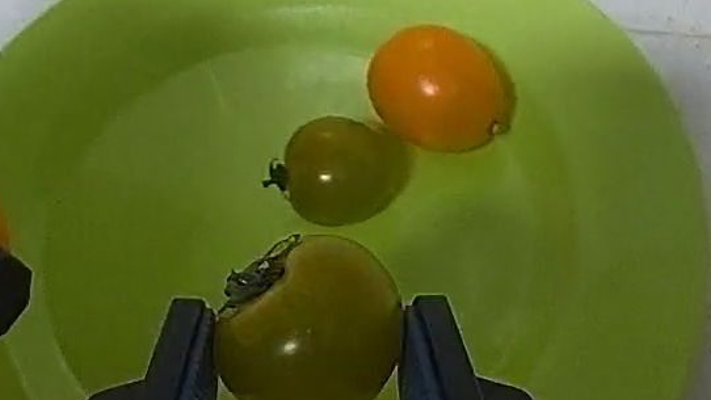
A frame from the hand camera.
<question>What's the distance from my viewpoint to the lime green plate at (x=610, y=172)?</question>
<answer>approx. 185 millimetres</answer>
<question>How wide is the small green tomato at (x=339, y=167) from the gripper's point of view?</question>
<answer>approx. 30 millimetres</answer>
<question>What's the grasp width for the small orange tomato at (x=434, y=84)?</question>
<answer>approx. 36 millimetres</answer>
